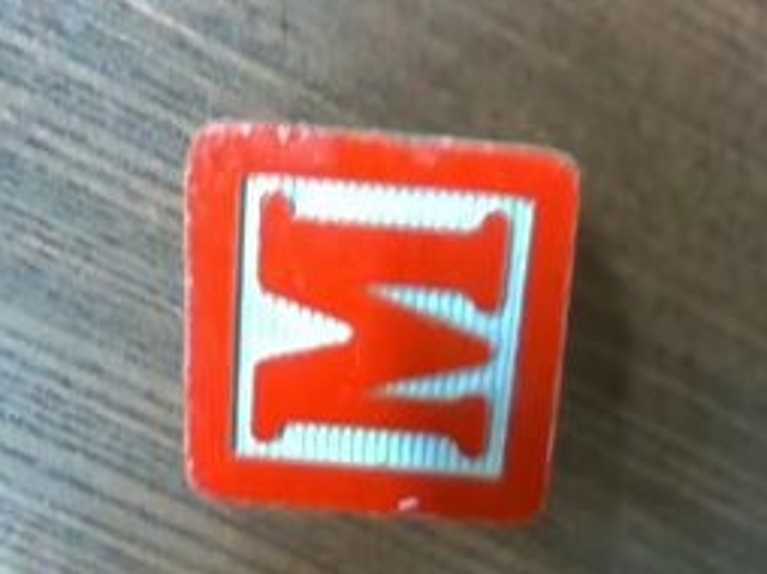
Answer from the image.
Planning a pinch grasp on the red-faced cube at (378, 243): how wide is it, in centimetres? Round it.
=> 3 centimetres
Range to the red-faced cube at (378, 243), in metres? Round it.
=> 0.08 metres
